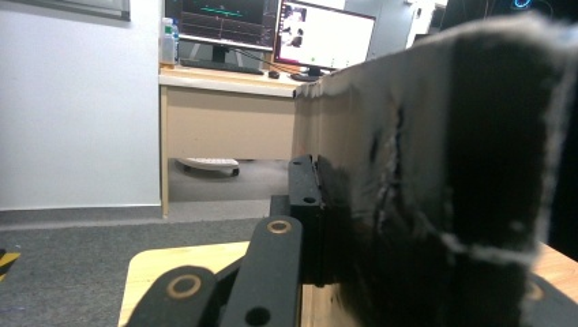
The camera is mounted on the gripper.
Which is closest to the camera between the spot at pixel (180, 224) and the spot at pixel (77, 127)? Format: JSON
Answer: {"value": "spot at pixel (77, 127)"}
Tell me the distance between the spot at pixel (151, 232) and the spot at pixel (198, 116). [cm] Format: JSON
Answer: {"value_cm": 59}
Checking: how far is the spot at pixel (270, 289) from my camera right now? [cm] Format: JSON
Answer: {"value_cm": 6}
